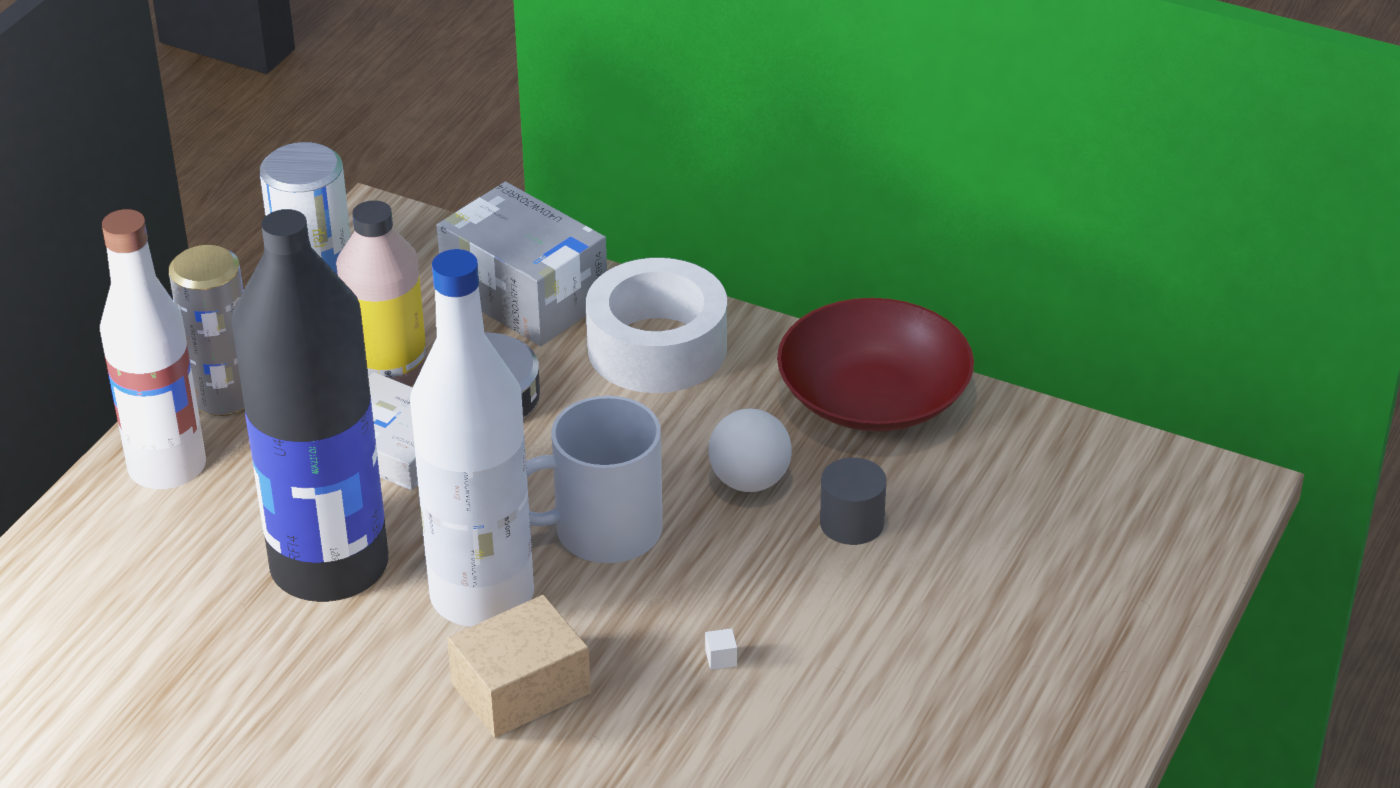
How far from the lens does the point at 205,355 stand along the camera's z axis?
6.831 ft

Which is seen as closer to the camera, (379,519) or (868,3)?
(379,519)

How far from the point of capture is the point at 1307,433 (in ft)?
7.954

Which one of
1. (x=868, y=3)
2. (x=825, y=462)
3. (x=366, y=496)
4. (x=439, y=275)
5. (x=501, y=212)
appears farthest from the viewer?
(x=868, y=3)

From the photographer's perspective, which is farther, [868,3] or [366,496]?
[868,3]

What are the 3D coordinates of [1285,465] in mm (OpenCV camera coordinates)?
(530, 65, 2458)

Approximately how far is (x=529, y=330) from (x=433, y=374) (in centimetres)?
36.7

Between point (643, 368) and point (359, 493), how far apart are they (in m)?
0.300

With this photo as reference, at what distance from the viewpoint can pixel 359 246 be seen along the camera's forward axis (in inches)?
81.72

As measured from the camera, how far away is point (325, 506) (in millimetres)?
1910

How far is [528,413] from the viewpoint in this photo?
2.119 m

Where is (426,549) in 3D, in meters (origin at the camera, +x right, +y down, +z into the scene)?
(-0.195, 0.111, 1.932)

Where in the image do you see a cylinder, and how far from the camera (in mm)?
(853, 501), 1983 mm

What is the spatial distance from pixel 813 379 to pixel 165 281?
0.703 metres

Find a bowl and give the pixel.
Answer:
[875, 363]

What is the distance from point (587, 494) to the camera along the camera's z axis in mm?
1957

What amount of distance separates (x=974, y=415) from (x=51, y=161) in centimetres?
81.5

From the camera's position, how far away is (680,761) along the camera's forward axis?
1851mm

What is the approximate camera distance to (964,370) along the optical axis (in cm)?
211.8
